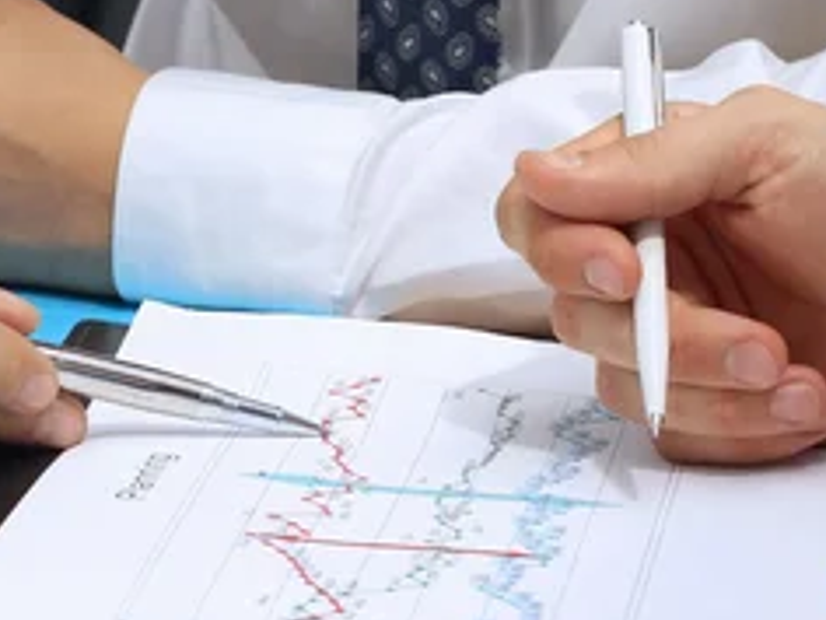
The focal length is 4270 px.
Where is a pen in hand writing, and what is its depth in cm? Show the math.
Pixel: (652, 229)
Endpoints: (642, 26), (656, 432)
Apparent size = sqrt((656 - 642)^2 + (432 - 26)^2) = 406 px
True size ≈ 11.3 cm
Distance from the camera = focal length * true size / apparent size = 4270 * 11.3 / 406 = 118.8 cm
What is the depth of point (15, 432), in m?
1.169
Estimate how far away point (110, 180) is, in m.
1.318
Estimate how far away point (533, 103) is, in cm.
129.8
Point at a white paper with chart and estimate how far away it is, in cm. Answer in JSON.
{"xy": [421, 523], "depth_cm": 111.8}
